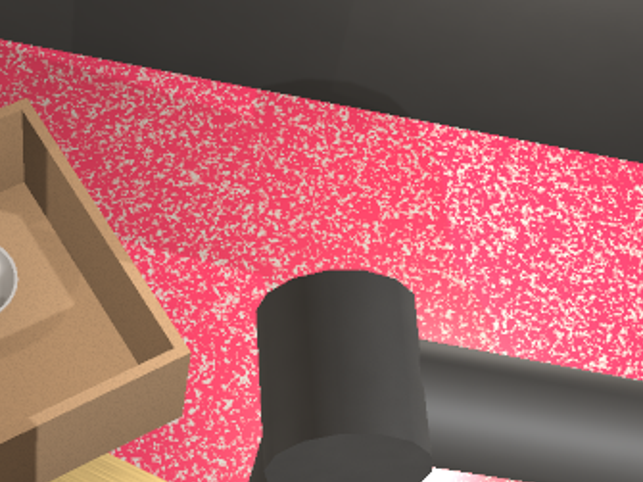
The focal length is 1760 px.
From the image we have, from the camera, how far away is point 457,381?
36.77 inches

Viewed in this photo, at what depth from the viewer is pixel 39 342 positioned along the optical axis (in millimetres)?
1596

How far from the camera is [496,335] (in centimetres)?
166.7

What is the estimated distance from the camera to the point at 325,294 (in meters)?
0.919

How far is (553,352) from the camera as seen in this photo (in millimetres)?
1665

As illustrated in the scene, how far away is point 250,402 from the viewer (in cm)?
159.5

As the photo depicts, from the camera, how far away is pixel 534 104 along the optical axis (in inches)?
68.67

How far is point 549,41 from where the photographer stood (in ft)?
5.457

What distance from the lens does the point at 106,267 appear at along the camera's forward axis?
155.9 centimetres
